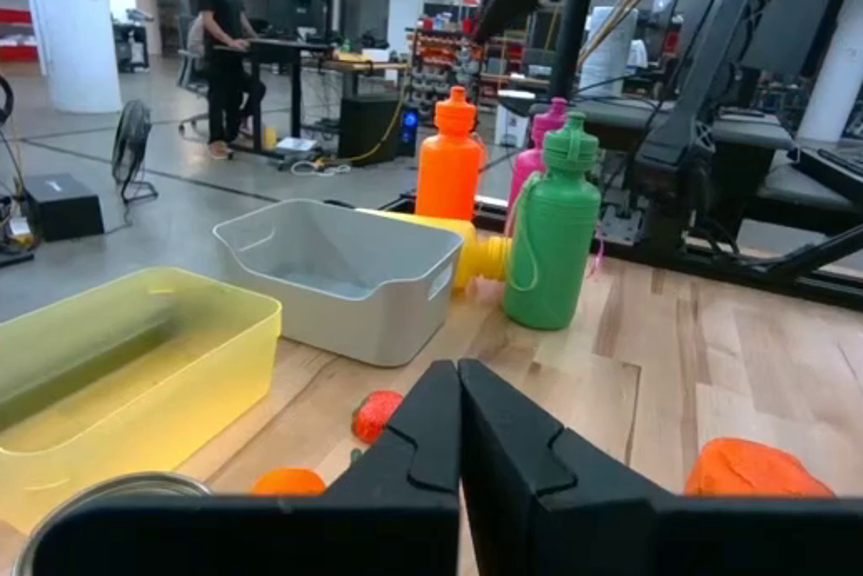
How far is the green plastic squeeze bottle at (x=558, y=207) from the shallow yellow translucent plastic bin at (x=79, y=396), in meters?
About 0.393m apart.
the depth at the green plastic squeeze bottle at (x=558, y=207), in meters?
I'd say 0.467m.
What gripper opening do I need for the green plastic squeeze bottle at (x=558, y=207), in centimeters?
That'd be about 7.1cm.
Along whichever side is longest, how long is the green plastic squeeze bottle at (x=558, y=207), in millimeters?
Around 195mm long.
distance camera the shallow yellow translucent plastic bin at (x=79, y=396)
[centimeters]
Roughly 36.2cm from the viewpoint.
